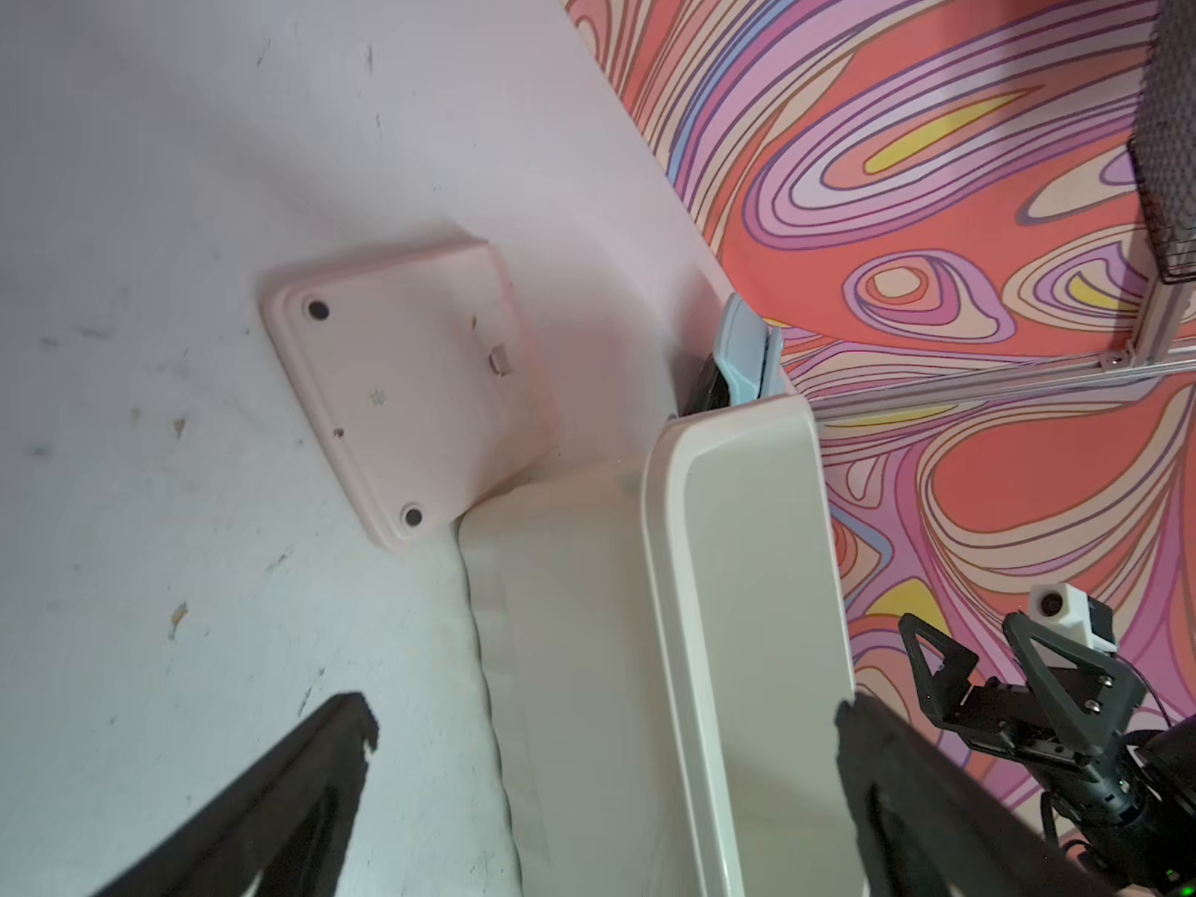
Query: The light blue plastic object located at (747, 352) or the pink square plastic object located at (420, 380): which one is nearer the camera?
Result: the pink square plastic object
